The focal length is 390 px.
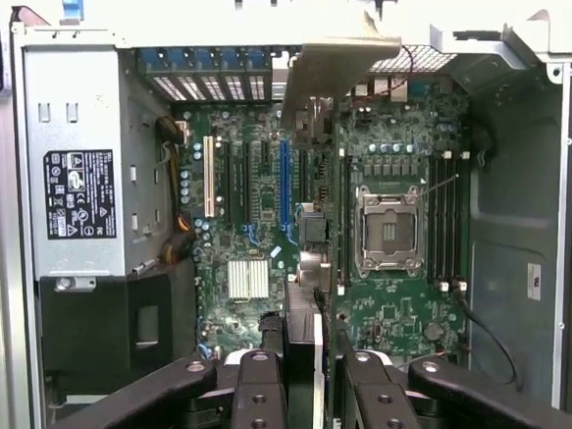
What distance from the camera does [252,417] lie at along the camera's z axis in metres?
0.077

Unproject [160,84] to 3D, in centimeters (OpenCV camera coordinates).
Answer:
(-11.3, -11.6, 34.5)

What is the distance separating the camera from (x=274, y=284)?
43.0 cm

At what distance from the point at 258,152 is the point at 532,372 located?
0.327 metres

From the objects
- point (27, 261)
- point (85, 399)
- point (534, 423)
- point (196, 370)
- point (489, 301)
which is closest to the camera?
point (534, 423)

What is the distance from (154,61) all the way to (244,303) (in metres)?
0.261

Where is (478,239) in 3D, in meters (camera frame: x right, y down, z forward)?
(0.209, 0.027, 0.421)

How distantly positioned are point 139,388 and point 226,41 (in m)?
0.243

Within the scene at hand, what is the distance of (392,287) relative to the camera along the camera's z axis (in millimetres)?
435

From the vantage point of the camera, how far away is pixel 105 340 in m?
0.281

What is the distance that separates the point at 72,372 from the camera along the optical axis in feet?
0.938

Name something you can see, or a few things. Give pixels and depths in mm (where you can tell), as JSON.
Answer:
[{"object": "bracket", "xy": [336, 70]}, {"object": "motherboard", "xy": [399, 309], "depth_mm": 437}, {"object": "gpu", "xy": [307, 313]}]

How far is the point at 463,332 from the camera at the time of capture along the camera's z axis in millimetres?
442

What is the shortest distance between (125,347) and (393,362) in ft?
0.980

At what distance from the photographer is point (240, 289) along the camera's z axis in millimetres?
422

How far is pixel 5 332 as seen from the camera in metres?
0.443

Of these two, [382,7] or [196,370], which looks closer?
[196,370]

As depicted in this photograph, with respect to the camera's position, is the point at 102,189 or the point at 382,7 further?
the point at 382,7
